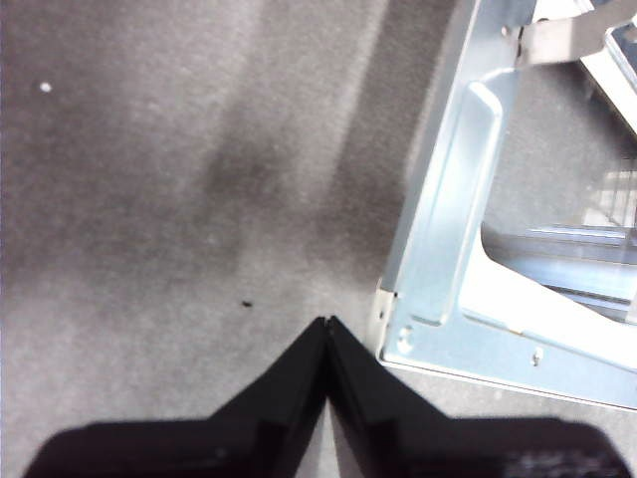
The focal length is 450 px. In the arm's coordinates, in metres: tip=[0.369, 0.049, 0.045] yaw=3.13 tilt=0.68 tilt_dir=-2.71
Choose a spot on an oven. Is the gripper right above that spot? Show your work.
Oven: at (467, 249)
Going straight down, the gripper lands at: (267, 321)
Error right in the picture ≈ 0.046 m
Error up in the picture ≈ 0.025 m
Picture right, in the arm's axes = (cos(yaw), sin(yaw)) = (cos(3.13), sin(3.13)) = (-1.000, 0.012)
Picture up, in the arm's axes = (-sin(yaw), cos(yaw)) = (-0.012, -1.000)
Move = error right * picture right + error up * picture up = 0.046 * (-1.000, 0.012) + 0.025 * (-0.012, -1.000) = (-0.046, -0.024) m
New position = tip + move = (0.369, 0.049) + (-0.046, -0.024) = (0.323, 0.025) m
Distance to move = sqrt((-0.046)^2 + (-0.024)^2) = 0.052 m
Lined up (within 0.02 m)? 0.052 >= 0.02, so no
